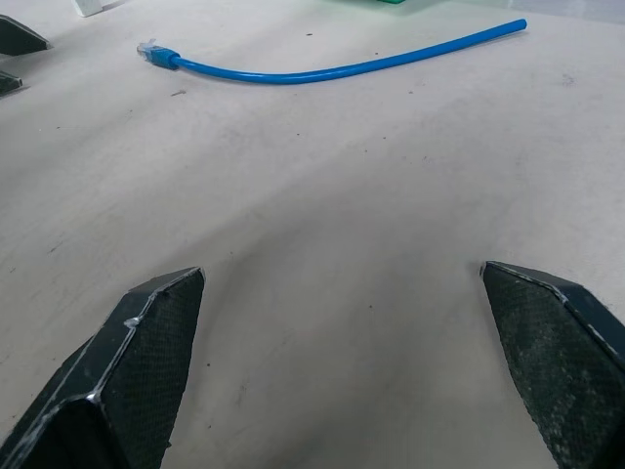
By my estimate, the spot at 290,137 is 15.9 cm from the camera.
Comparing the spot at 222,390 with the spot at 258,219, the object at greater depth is the spot at 258,219.
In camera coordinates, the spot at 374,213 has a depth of 12.5 cm.
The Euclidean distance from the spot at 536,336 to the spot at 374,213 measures 6.1 cm.
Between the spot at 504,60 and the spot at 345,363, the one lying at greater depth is the spot at 504,60.
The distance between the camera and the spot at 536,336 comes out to 7.6 cm.
